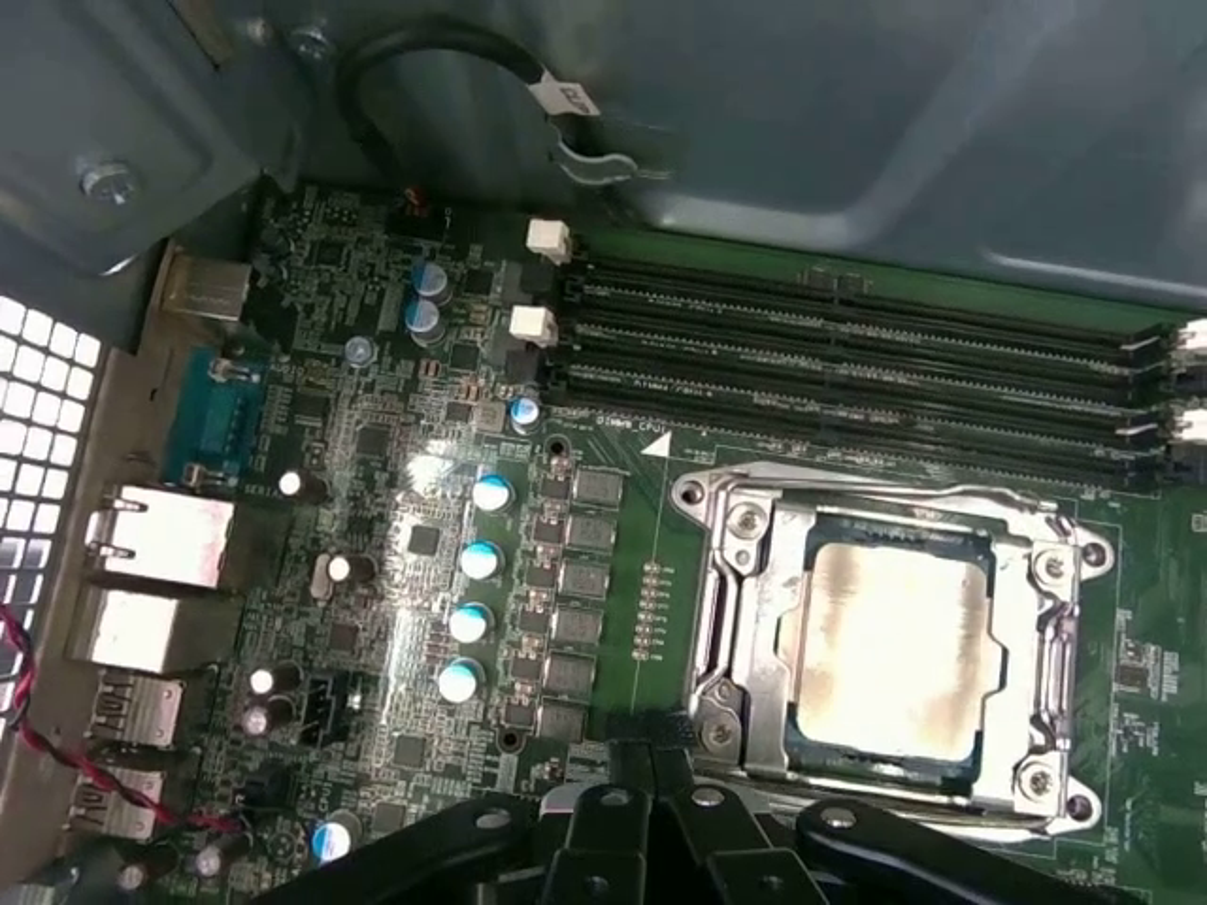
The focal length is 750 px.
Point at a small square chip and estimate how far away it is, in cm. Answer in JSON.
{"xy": [585, 579], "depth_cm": 16.6}
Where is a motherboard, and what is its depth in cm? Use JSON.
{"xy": [472, 611], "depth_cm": 16.2}
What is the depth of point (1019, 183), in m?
0.147
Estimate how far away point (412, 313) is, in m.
0.171
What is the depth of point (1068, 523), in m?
0.170
